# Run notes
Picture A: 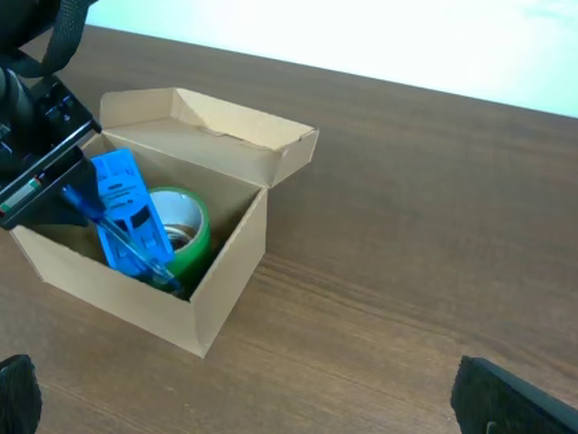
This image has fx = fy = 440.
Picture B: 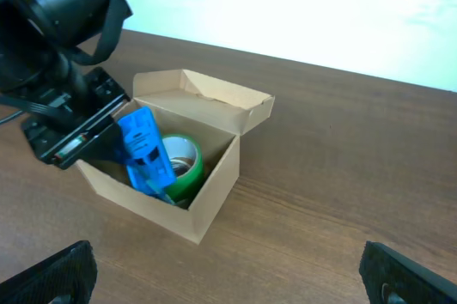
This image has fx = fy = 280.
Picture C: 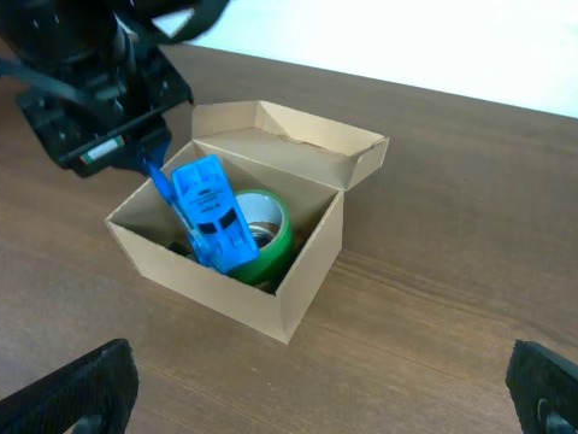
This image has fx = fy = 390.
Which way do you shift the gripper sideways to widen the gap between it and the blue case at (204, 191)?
right

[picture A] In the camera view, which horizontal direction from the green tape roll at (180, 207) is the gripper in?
right

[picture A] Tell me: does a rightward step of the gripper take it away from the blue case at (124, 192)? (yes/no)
yes

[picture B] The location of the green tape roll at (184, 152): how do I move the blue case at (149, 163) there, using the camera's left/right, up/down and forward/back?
right by 36 mm, then up by 15 mm, then forward by 62 mm

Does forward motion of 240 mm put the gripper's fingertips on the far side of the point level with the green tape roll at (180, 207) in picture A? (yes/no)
no

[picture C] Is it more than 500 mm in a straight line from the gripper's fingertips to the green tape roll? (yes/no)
no

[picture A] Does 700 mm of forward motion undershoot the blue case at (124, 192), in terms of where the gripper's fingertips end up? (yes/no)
no

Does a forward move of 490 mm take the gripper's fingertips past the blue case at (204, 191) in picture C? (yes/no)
yes

